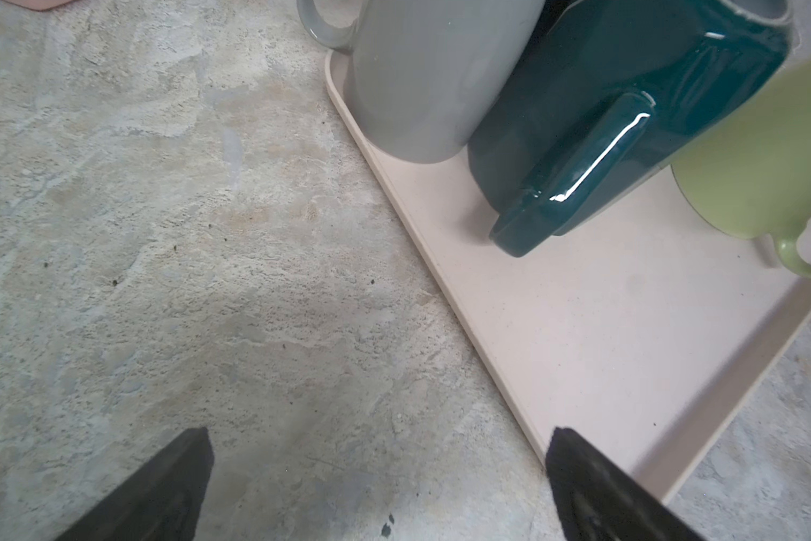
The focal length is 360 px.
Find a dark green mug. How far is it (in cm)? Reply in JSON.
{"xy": [669, 39], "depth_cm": 11.8}
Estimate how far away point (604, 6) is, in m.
0.131
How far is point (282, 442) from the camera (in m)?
0.143
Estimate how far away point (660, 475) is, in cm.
16.5
